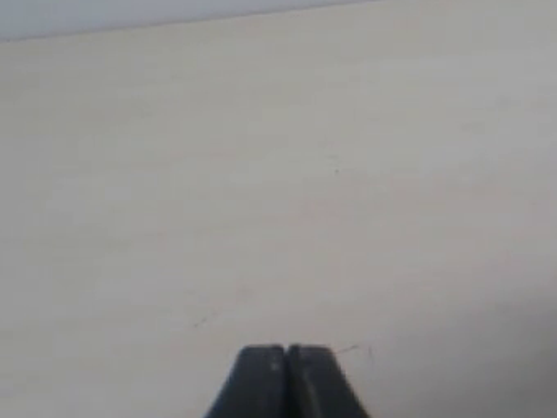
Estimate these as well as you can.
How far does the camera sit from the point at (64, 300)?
approximately 40.1 cm

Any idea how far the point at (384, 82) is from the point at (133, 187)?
approximately 19.1 cm

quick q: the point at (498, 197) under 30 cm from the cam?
nope

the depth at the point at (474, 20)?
approximately 62.0 cm

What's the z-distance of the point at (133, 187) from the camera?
approximately 47.6 cm

